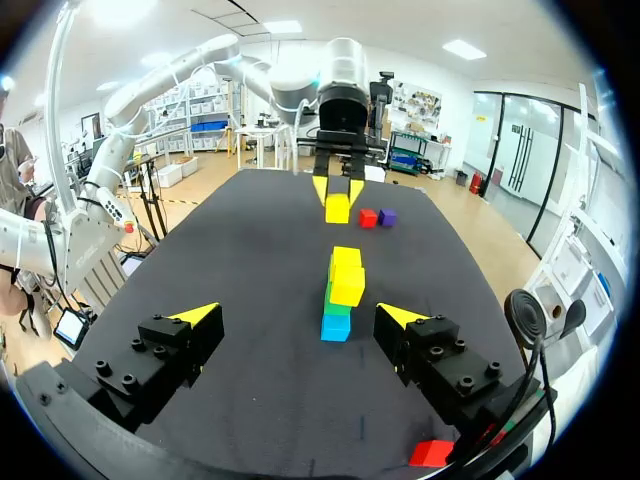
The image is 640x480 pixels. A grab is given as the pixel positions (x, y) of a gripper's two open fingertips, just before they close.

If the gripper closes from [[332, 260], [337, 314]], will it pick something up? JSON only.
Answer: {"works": true}

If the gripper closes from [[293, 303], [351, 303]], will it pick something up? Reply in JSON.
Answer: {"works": false, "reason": "finger_hits_object"}

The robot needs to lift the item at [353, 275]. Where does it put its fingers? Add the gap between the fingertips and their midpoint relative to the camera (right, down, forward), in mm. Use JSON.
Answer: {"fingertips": [[320, 283], [366, 287]], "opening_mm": 52, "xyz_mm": [42, 59, 228]}

